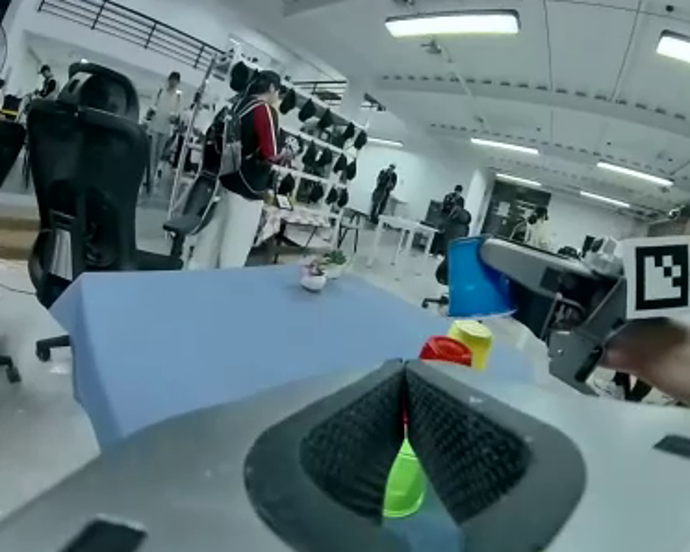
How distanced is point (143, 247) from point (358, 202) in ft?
12.682

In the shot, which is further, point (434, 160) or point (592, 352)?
point (434, 160)

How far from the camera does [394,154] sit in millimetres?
4854

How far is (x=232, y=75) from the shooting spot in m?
1.993

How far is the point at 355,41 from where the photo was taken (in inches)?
111.34

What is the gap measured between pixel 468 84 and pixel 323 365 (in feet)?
13.079

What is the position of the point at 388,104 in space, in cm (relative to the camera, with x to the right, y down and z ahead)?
(67.7, -296.6, 421.7)

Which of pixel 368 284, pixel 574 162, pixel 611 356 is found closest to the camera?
pixel 611 356

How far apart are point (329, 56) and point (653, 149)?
487.2 cm

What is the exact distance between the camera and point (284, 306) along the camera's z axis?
0.603 m

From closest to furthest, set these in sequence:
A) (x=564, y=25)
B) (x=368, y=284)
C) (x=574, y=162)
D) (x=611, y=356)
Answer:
(x=611, y=356), (x=368, y=284), (x=564, y=25), (x=574, y=162)

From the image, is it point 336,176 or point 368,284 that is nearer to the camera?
point 368,284

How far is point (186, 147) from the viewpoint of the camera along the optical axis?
2479 millimetres

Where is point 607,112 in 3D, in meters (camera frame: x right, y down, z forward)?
(2.934, -1.774, 1.934)

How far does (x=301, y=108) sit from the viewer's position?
2.626 metres

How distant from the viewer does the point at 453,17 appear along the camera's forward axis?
4.666ft

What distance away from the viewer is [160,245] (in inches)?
101.64

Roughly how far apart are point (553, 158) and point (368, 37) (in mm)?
3721

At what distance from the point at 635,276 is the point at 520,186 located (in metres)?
5.451

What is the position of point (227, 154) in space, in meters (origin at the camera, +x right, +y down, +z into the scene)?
(-0.727, -0.696, 1.550)

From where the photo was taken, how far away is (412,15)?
1.628 meters

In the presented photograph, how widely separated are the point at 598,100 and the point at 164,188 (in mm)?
5504

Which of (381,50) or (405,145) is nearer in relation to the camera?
(381,50)
